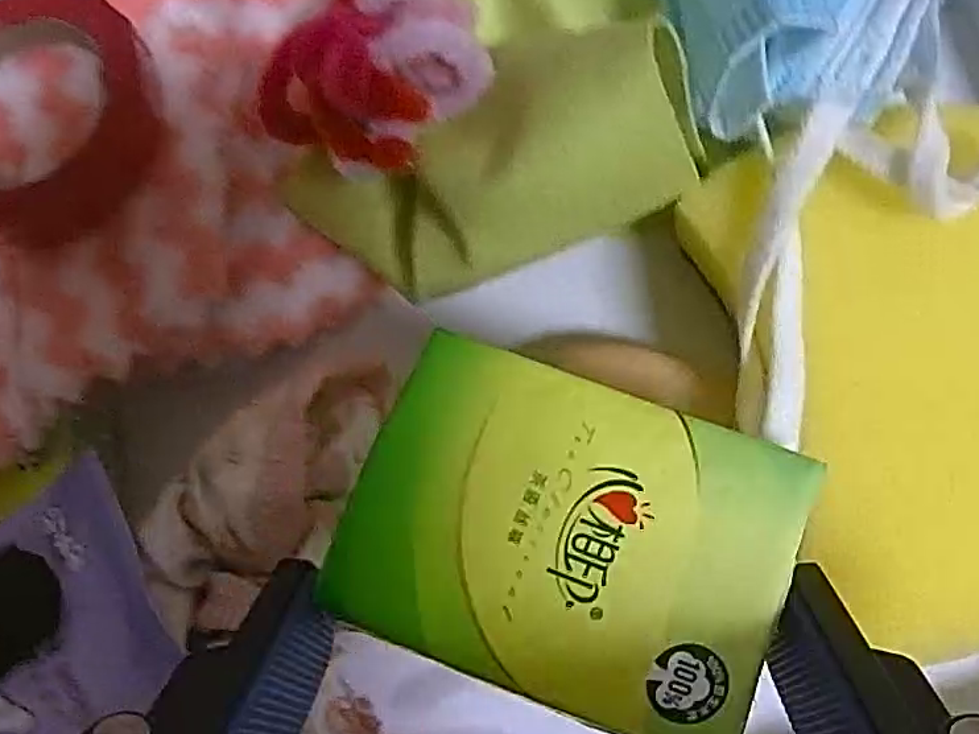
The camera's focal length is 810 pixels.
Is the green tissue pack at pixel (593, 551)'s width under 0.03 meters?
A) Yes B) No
B
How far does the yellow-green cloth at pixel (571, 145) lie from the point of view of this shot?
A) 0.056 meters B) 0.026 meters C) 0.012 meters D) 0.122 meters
D
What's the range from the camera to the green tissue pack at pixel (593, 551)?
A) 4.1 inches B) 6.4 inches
A
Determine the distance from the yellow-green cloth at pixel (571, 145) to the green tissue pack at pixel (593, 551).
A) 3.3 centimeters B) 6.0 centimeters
B
